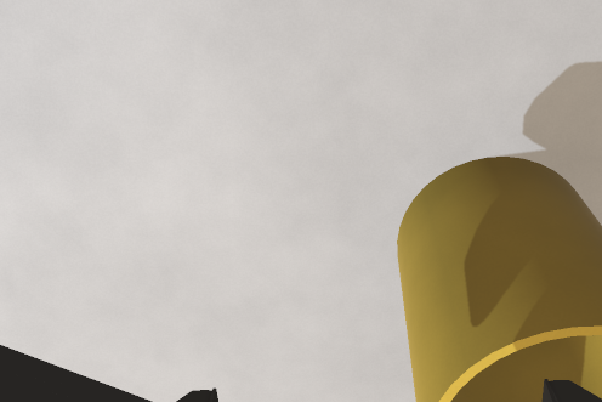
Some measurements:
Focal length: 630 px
Of the surface at column 60, row 273 and the mug, which do my fingertips lie closer to? mug
